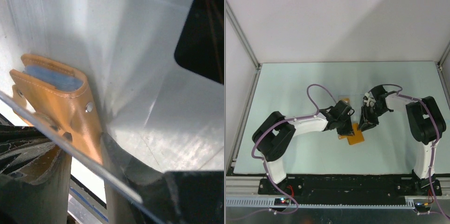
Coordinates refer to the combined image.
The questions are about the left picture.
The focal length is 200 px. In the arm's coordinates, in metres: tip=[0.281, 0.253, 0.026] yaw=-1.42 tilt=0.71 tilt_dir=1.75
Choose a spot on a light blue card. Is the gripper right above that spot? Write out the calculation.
Light blue card: at (53, 77)
Going straight down, the gripper lands at: (97, 125)
Error right in the image ≈ -0.040 m
Error up in the image ≈ 0.026 m
Image right, in the arm's axes = (cos(yaw), sin(yaw)) = (cos(-1.42), sin(-1.42)) = (0.150, -0.989)
Image up, in the arm's axes = (-sin(yaw), cos(yaw)) = (0.989, 0.150)
Move = error right * image right + error up * image up = -0.040 * (0.150, -0.989) + 0.026 * (0.989, 0.150) = (0.020, 0.043) m
Target = tip + move = (0.281, 0.253) + (0.020, 0.043) = (0.301, 0.296) m
Length of the move = sqrt(0.020^2 + 0.043^2) = 0.047 m
Lined up (within 0.02 m)? 0.047 >= 0.02, so no
